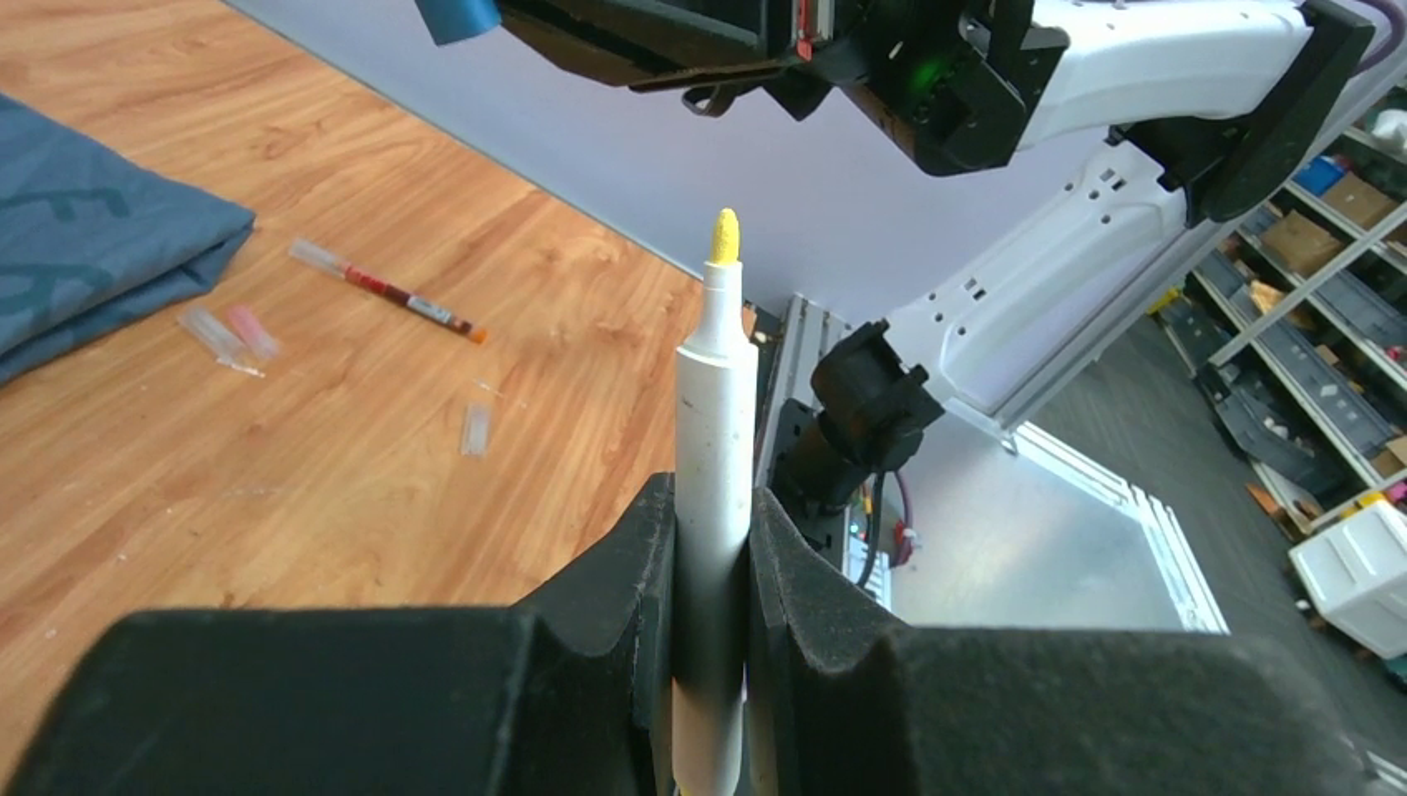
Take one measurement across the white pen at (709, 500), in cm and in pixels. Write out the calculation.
True size ≈ 1.2 cm
Endpoints: (674, 500), (750, 502)
Apparent size = sqrt((750 - 674)^2 + (502 - 500)^2) = 76 px
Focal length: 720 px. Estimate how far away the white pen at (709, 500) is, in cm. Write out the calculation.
Distance = focal length * true size / apparent size = 720 * 1.2 / 76 = 11.4 cm
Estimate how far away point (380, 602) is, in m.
0.366
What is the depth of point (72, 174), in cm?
40.7
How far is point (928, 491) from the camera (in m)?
0.689
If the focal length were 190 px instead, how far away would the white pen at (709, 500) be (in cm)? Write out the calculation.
Distance = focal length * true size / apparent size = 190 * 1.2 / 76 = 3.0 cm
